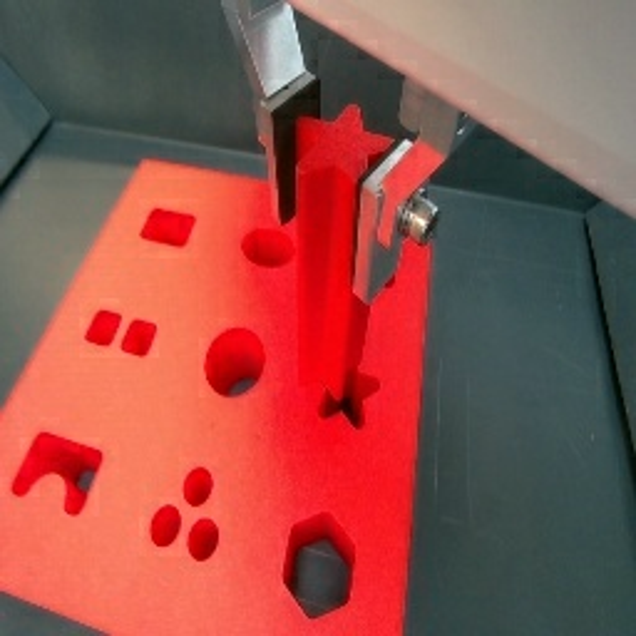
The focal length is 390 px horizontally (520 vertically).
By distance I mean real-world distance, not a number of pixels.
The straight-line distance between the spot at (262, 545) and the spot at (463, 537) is 0.13 meters.
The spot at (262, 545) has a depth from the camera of 0.19 meters.
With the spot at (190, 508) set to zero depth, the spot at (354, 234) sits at -0.07 meters.
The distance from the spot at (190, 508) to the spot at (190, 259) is 0.13 meters.
